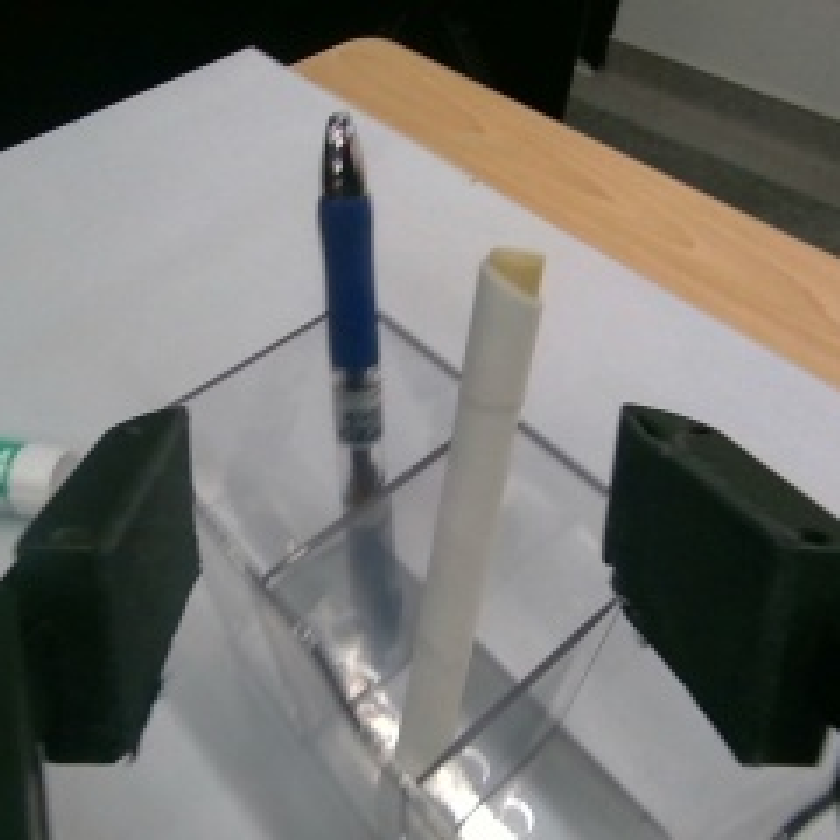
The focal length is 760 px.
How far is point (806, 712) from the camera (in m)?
0.072
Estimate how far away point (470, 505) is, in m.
0.154
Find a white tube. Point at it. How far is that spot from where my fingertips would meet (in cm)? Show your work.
Where the fingertips would meet: at (395, 463), depth: about 11.2 cm
White tube: at (509, 306), depth: about 13.5 cm
Ahead = object depth - fingertip depth = 13.5 - 11.2 = 2.3 cm
Right of the fingertips: about 2.2 cm
Down from the fingertips: about -2.7 cm
Total distance = sqrt(ahead^2 + right^2 + down^2) = sqrt(2.3^2 + 2.2^2 + (-2.7)^2) = 4.2 cm
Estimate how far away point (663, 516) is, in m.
0.087
